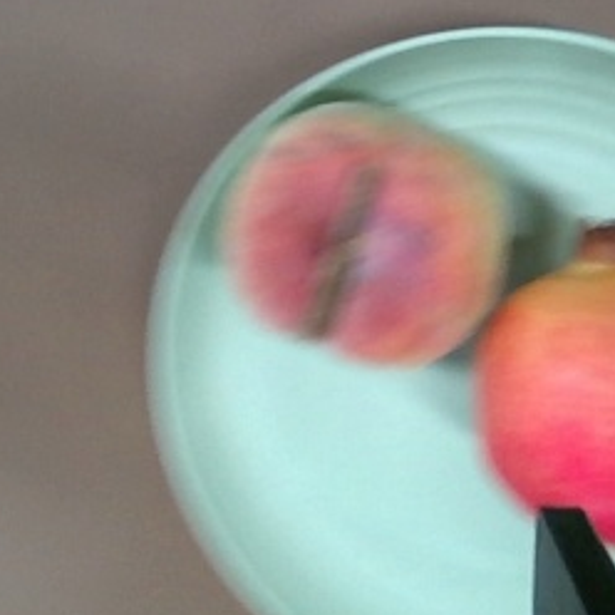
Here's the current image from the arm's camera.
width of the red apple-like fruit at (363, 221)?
7.5 centimeters

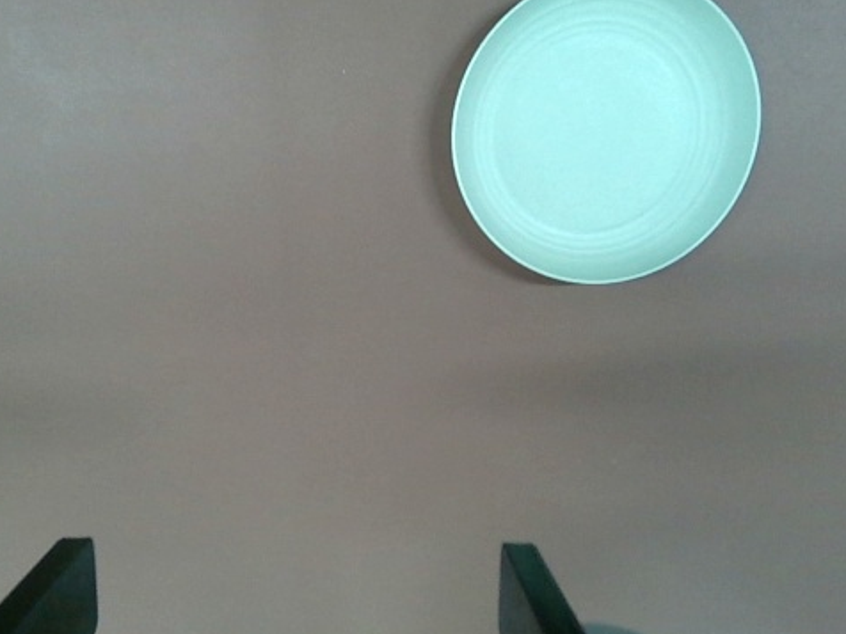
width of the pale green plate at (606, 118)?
22.3 centimeters

